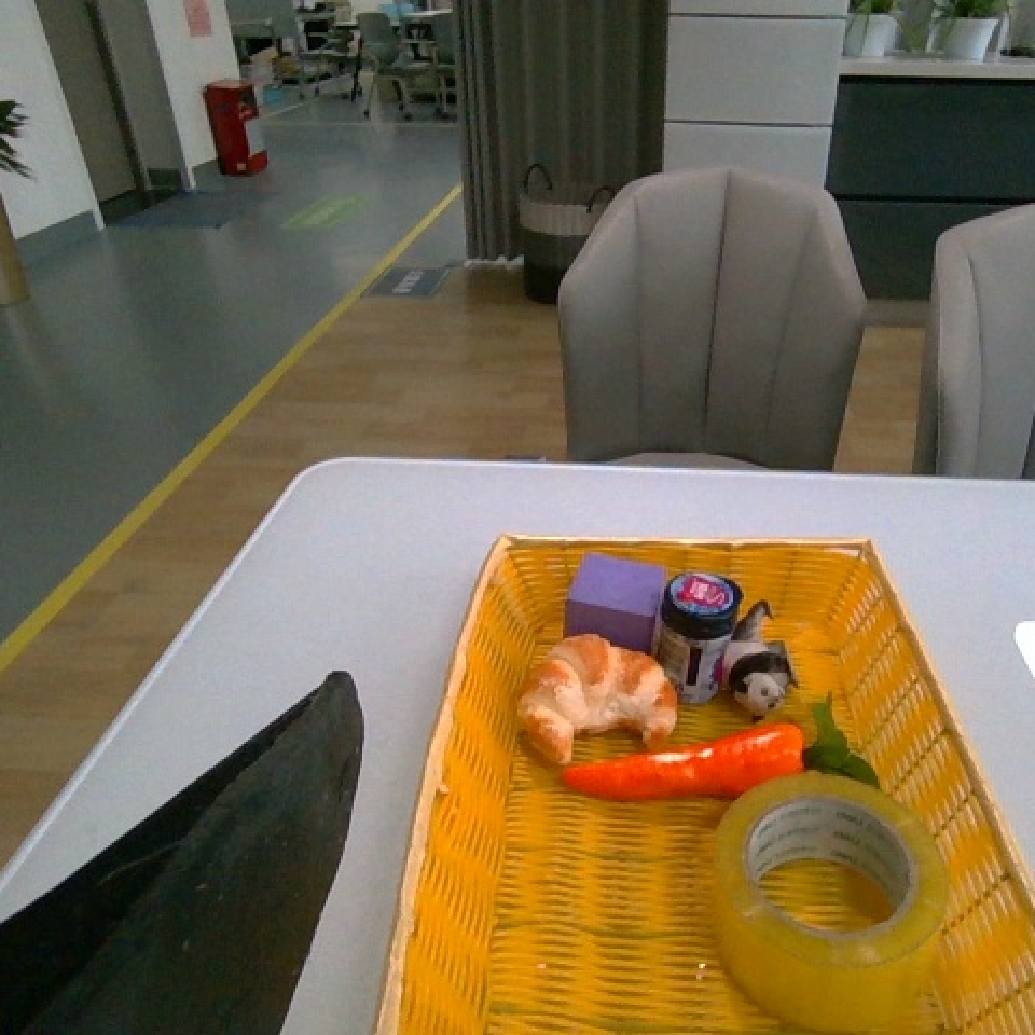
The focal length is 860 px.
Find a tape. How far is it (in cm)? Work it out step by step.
Location: (824, 980)
Endpoints: (716, 902), (945, 902)
Apparent size = 945 − 716 = 229 px
True size ≈ 10.9 cm
Depth = focal length × true size ÷ apparent size = 860 × 10.9 ÷ 229 = 40.9 cm
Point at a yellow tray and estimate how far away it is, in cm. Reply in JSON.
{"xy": [557, 915], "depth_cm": 43.6}
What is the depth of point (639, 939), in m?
0.43
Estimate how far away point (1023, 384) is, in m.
1.13
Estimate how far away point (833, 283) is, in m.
1.10
